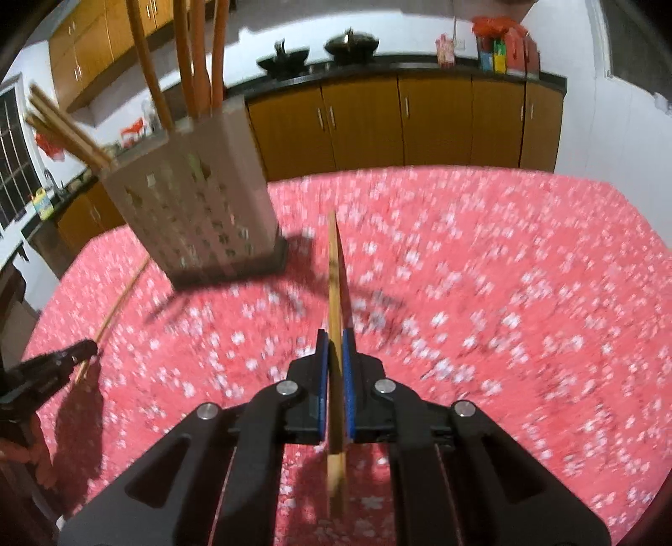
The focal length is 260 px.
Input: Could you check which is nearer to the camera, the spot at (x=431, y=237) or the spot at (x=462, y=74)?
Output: The spot at (x=431, y=237), by the look of it.
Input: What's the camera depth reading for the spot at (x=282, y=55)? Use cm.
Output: That's 96.7 centimetres.
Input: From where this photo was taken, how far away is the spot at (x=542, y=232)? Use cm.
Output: Maybe 20.8 centimetres.
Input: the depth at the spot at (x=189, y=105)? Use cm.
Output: Looks like 11.4 centimetres.
